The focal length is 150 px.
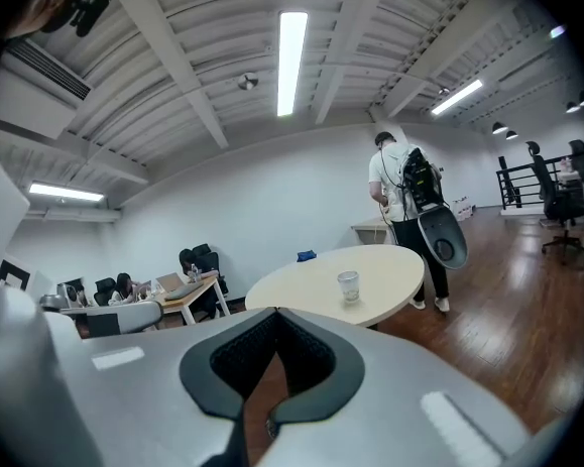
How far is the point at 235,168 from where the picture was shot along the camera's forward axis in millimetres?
2121

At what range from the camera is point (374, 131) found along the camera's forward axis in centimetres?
229.1

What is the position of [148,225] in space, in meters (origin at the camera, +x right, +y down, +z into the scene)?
(-2.477, -0.162, 2.006)

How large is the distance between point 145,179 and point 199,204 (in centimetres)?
115.8

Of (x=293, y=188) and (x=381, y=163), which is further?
(x=293, y=188)

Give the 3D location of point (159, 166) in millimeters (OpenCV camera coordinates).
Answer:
(-2228, -1165, 1944)

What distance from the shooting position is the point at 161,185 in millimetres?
1995

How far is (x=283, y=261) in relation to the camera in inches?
90.01

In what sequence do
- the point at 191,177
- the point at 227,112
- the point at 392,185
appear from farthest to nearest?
the point at 191,177 > the point at 227,112 > the point at 392,185

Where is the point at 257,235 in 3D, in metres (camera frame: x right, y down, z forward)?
(-0.512, 0.029, 2.225)

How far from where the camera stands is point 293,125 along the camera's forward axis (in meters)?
2.09

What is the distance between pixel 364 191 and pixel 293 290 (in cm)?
221.4

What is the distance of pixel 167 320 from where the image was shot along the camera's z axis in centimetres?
197.4

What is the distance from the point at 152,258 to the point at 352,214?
347.2cm

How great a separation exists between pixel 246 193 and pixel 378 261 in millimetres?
1980

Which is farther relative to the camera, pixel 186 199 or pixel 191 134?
pixel 186 199

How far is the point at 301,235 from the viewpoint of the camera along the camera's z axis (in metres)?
2.28

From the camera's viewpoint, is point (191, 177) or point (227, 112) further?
point (191, 177)

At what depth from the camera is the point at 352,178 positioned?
2286mm

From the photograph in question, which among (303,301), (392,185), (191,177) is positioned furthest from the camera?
(191,177)

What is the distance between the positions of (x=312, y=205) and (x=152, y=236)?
8.999 ft

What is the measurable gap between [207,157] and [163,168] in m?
0.83

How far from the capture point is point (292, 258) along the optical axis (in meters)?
2.29
